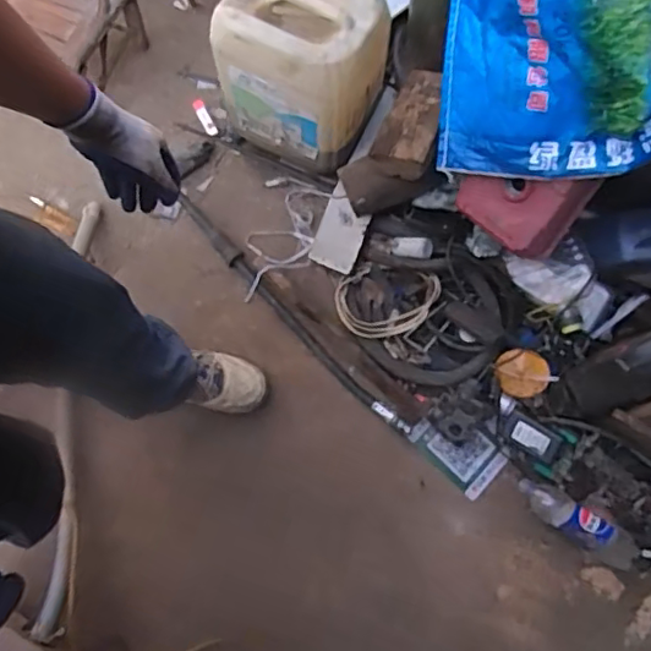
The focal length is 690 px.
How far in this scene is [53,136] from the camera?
5.108 feet

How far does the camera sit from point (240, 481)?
1.315m

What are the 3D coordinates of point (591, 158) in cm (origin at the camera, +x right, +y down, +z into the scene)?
(40.4, -25.7, 103.0)

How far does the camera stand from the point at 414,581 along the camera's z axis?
1.284m

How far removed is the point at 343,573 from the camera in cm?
129.1

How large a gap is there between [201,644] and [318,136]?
3.002 ft

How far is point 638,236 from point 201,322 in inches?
32.10

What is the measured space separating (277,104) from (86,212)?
22.87 inches

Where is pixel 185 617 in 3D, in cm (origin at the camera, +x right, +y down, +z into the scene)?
(-24.6, 50.3, 125.7)

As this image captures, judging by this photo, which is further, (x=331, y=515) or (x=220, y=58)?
(x=331, y=515)

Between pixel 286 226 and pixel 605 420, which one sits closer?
pixel 605 420

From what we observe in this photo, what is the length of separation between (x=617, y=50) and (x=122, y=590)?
1.170m

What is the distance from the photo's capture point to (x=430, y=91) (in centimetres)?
124.5

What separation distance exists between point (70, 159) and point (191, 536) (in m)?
0.880

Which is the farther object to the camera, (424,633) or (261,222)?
(261,222)

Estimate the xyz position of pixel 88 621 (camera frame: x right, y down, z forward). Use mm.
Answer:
(-404, 496, 1224)

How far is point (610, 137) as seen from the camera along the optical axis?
0.998 metres

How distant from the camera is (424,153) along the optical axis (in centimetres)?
116.6

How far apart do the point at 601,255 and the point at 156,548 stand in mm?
957

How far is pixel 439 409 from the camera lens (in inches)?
51.83

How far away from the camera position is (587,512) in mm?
1238
